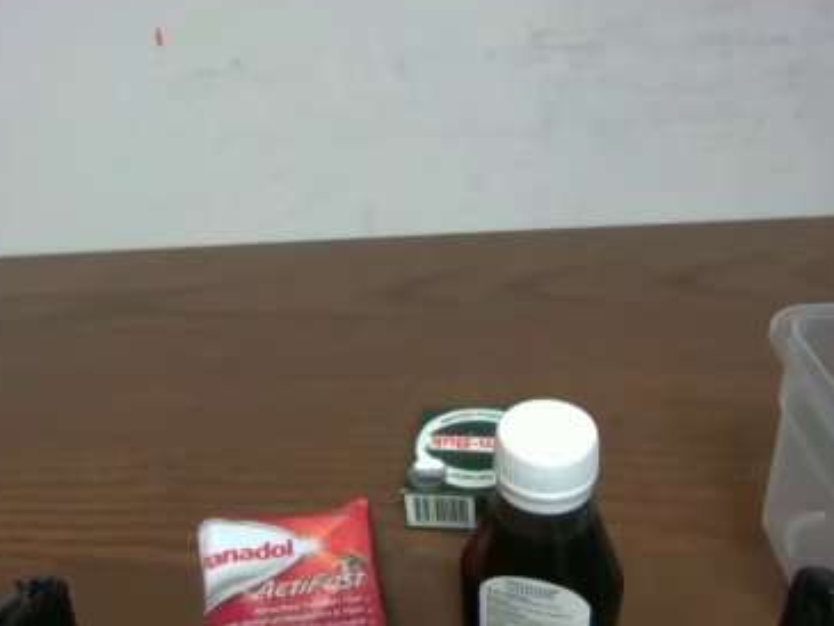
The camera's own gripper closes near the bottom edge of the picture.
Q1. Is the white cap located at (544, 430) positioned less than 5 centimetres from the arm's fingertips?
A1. nope

